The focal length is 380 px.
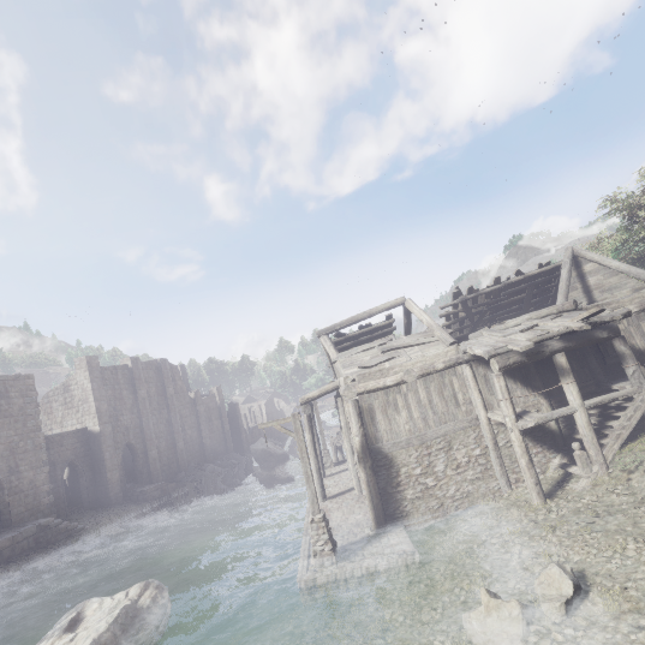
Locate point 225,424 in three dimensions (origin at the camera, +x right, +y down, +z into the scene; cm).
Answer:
(-1285, 1369, 4975)

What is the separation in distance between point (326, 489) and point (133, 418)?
23.3 metres

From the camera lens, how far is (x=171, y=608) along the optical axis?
44.6 feet

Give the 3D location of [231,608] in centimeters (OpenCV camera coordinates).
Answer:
(-313, 984, 1251)

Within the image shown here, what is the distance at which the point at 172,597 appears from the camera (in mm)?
14409

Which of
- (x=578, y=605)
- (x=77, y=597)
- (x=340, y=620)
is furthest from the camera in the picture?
(x=77, y=597)

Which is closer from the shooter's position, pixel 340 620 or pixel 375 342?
pixel 340 620

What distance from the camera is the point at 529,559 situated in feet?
32.3

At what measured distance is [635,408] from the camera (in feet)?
42.6

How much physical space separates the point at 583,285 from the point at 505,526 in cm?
1461

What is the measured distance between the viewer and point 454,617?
8.60 m

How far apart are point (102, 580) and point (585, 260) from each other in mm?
28794

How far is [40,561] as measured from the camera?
20.4 metres

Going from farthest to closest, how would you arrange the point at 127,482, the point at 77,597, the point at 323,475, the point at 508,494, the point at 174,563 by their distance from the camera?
1. the point at 127,482
2. the point at 323,475
3. the point at 174,563
4. the point at 77,597
5. the point at 508,494

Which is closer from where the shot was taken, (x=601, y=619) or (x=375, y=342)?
(x=601, y=619)

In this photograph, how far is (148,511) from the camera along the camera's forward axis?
1153 inches

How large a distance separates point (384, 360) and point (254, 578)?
1017cm

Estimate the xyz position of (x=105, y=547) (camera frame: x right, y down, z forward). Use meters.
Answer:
(-13.13, 13.64, 22.20)

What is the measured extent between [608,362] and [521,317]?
3612 millimetres

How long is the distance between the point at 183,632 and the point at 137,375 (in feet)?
97.2

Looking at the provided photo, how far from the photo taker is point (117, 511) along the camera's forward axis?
96.0 feet

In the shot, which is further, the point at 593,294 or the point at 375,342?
the point at 593,294

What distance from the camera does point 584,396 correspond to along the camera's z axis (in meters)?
15.3
